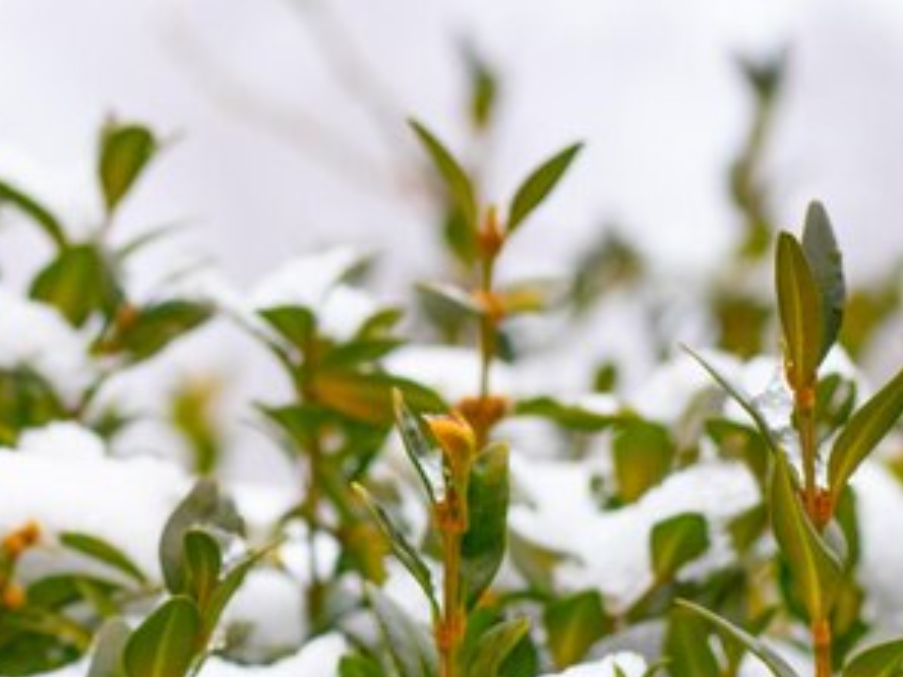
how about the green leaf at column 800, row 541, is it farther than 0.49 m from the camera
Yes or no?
no
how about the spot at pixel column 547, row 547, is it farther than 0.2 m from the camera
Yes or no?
yes
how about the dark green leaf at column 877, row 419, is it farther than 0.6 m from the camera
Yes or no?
no
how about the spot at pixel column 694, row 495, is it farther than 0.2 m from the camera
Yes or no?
yes
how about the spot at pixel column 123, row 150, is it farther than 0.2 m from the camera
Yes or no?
yes
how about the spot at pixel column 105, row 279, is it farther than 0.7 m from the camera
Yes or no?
no
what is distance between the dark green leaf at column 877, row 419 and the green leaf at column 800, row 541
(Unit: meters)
0.015 m
